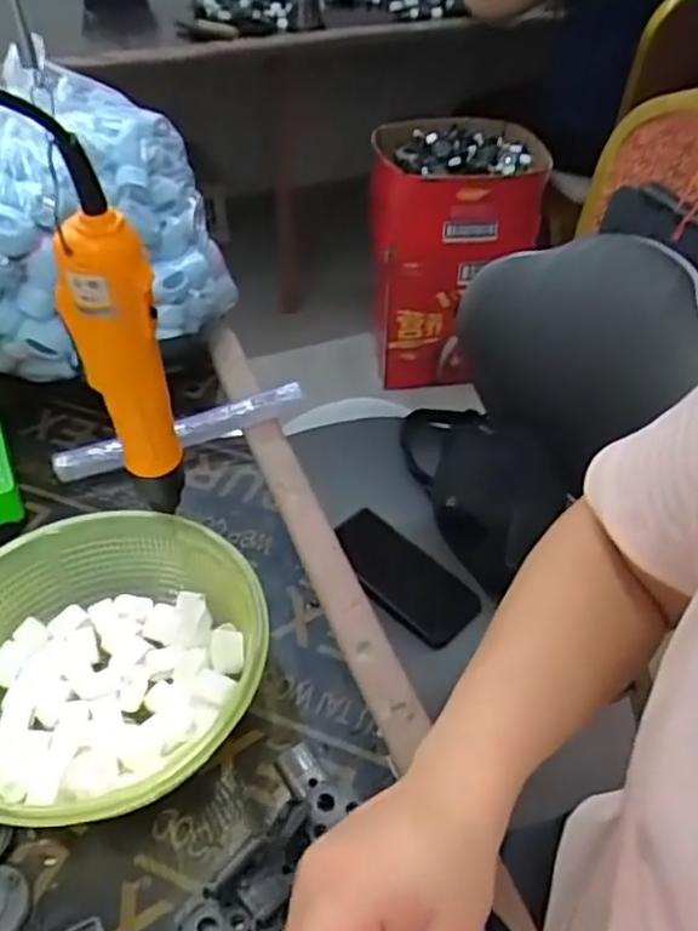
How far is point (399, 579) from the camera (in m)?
0.75
